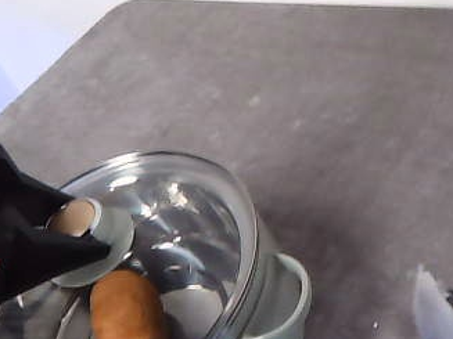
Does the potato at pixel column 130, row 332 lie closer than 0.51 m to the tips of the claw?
Yes
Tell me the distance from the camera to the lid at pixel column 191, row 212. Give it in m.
It's about 0.524 m away.
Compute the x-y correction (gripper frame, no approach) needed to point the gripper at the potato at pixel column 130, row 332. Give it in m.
Move the gripper 0.054 m left and 0.201 m down.
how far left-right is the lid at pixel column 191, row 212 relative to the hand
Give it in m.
My estimate is 0.010 m left.
